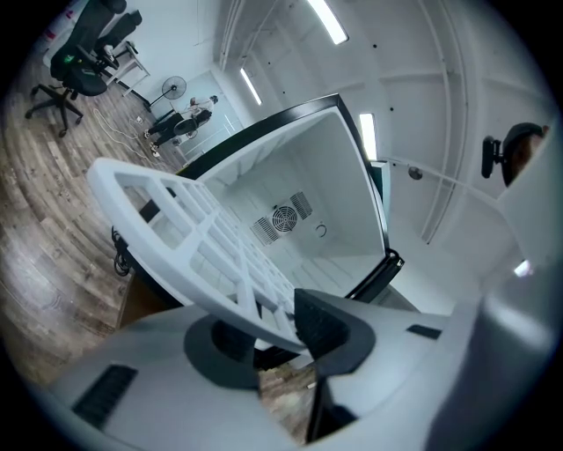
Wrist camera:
Tell me how far into the scene pixel [207, 147] sits, measured from the camera. -> Depth: 2.99 m.
Would you say pixel [198, 142] or pixel [391, 271] is farther from the camera? -> Pixel [198, 142] is further.
Need depth of pixel [360, 184] from the camera. -> Around 0.24 m.
camera to pixel [271, 112] distance pls -> Looks like 3.58 m.
